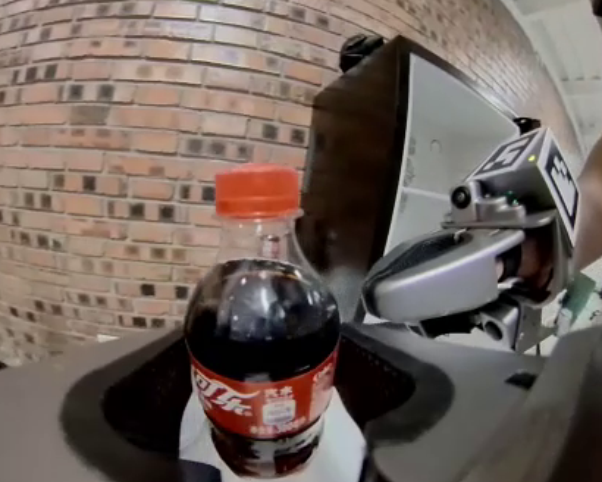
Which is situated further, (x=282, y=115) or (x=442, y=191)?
(x=442, y=191)

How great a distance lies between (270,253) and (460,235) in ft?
0.513

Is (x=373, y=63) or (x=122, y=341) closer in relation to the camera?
(x=122, y=341)

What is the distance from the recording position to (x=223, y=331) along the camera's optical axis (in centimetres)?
8.0

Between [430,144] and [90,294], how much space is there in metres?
1.070

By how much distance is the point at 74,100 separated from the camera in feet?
0.978

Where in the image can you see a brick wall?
(137, 68)

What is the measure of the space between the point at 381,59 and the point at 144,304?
804 mm

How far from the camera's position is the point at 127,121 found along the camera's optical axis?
1.236 feet

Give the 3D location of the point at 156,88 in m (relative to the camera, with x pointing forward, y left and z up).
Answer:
(0.378, 0.331, 0.361)

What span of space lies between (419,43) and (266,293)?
956 mm

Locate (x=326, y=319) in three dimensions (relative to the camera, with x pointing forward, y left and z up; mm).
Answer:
(96, -12, -34)

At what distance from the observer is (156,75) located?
36.5cm

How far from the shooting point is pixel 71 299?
1.480ft

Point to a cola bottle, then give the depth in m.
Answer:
[262,346], 0.079 m

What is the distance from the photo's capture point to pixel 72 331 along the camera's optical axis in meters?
0.480

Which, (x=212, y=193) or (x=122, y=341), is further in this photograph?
(x=212, y=193)

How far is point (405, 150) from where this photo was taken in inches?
11.14

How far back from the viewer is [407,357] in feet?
0.240
